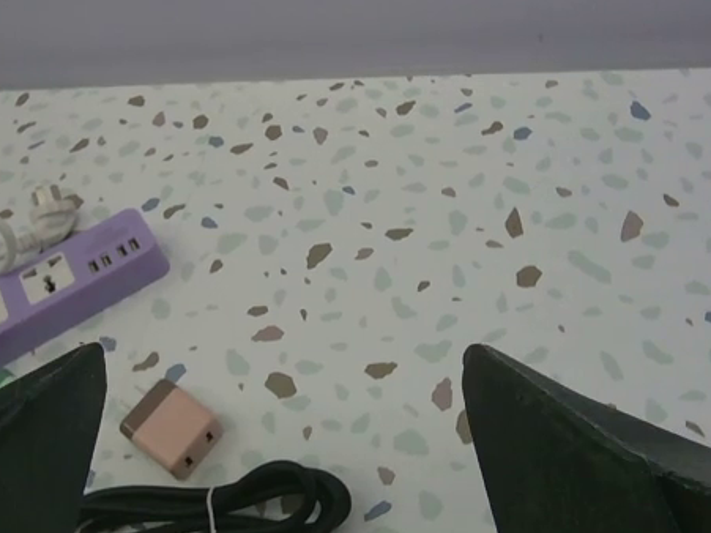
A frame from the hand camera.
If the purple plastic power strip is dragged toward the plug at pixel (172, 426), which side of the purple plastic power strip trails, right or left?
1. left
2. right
1.
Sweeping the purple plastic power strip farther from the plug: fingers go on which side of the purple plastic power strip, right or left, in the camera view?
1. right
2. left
1.
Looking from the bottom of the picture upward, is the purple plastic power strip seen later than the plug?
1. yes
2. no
1.
